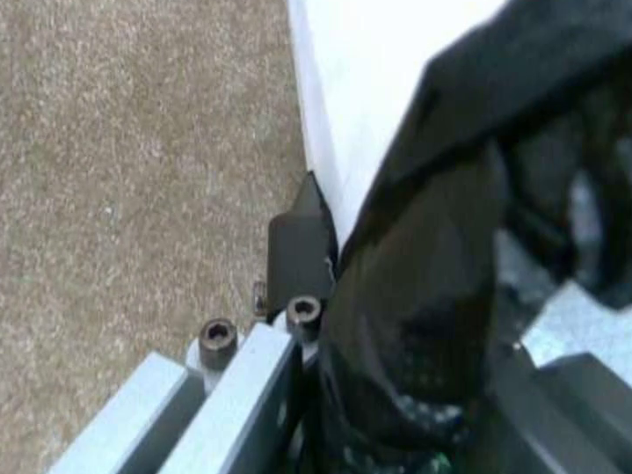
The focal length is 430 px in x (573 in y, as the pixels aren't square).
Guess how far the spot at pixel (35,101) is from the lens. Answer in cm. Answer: approx. 22.7cm
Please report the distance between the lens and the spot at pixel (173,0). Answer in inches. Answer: approx. 10.5in
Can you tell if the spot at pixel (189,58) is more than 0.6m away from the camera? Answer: no
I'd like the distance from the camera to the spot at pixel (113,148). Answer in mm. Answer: approx. 244mm
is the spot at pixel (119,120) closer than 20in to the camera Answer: yes
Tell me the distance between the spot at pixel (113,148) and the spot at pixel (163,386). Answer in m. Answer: approx. 0.202m
